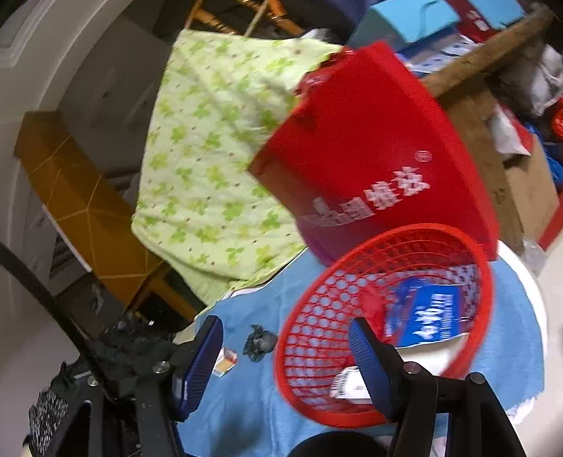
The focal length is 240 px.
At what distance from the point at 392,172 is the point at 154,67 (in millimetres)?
3452

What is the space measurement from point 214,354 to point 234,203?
116.8 centimetres

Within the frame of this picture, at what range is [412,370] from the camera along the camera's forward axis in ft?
0.219

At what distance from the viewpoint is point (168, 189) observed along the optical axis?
127.0 cm

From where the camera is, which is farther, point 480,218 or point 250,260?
point 250,260

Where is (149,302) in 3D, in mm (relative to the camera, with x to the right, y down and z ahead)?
(-807, 434, 1259)

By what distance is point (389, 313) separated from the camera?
0.874 feet

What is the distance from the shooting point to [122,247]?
3.889 ft

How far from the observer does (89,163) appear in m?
1.341

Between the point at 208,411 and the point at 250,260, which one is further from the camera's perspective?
the point at 250,260

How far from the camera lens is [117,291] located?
125.2 centimetres

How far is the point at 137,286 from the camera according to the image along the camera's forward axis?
122.6 centimetres

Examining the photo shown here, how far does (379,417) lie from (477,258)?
0.476 ft

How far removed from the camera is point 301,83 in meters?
0.480

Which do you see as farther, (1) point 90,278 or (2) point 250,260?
(1) point 90,278

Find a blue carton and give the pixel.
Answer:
[432, 315]

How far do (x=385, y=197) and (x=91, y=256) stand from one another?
1.654 m

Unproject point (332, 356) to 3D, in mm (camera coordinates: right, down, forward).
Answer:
(66, 164, 274)
